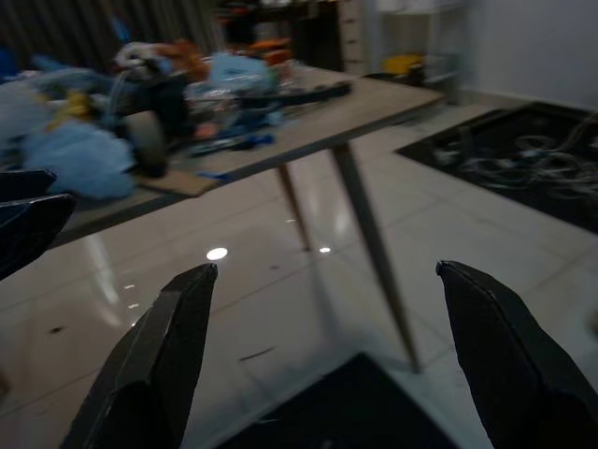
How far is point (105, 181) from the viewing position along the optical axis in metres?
0.464

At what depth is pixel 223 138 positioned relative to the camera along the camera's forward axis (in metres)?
0.587

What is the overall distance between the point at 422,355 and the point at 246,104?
0.756 m

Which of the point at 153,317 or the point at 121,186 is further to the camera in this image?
the point at 121,186

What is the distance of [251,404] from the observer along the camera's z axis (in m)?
0.952

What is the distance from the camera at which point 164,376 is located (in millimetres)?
71

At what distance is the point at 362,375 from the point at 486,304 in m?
0.957

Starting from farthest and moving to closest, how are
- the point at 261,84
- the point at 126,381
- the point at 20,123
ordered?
the point at 261,84, the point at 20,123, the point at 126,381

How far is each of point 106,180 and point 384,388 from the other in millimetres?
785

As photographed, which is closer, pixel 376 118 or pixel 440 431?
pixel 376 118

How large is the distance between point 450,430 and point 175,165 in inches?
30.66

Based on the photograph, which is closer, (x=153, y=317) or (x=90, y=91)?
(x=153, y=317)

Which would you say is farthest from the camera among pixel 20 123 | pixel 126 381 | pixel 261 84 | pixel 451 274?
pixel 261 84

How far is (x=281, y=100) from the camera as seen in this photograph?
2.120ft

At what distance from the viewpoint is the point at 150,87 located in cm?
54.6

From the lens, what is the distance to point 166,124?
567 millimetres

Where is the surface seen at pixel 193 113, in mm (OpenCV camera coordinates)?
(-164, -164, 592)

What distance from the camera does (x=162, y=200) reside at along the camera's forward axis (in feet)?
1.571

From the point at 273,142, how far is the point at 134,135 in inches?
7.42

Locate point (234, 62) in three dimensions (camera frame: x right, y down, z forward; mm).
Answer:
(-129, -315, 764)

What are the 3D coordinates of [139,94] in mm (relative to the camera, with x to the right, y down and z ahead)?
(-227, -177, 539)

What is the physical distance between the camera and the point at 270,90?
26.08 inches

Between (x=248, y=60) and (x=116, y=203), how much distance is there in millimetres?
431
